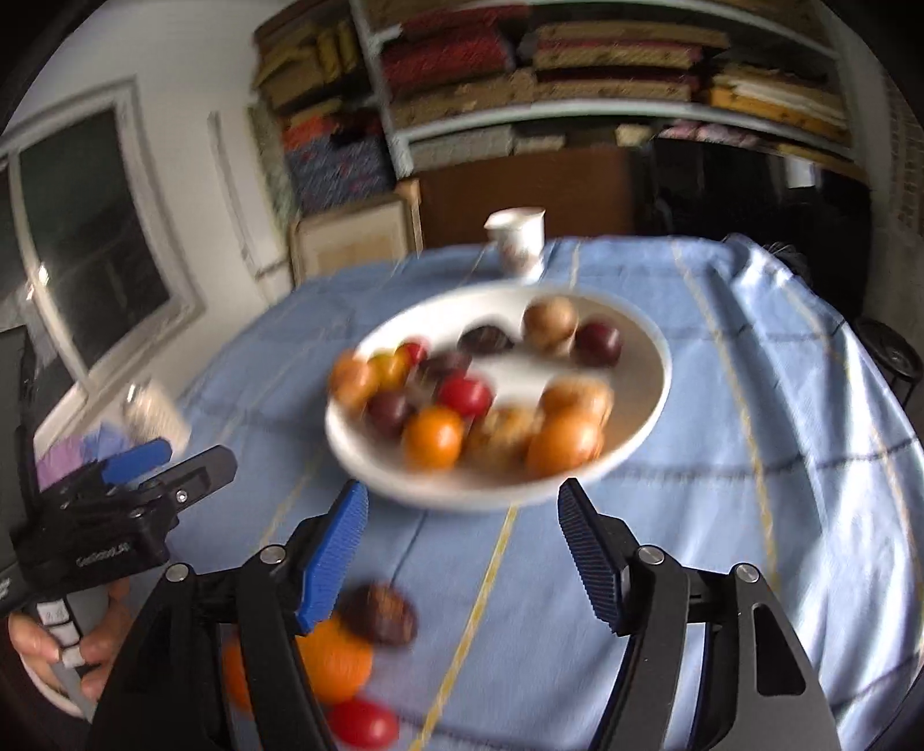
Which thirds line would the white oval dish at pixel 640,379 have to cross the centre of the frame to reach: left or right? left
Under the rule 'ignore the dark brown fruit at pixel 376,611 unless it is the nearer of it and the red fruit at pixel 466,394 to the lens', is the dark brown fruit at pixel 376,611 ignored? no
If something struck the white oval dish at pixel 640,379 on its left as seen in the photo, would the white oval dish at pixel 640,379 move toward the middle or the edge of the frame? the edge
If the only one of the red fruit at pixel 466,394 and the dark brown fruit at pixel 376,611 left unmoved is the one nearest the lens, is the red fruit at pixel 466,394 left unmoved? no
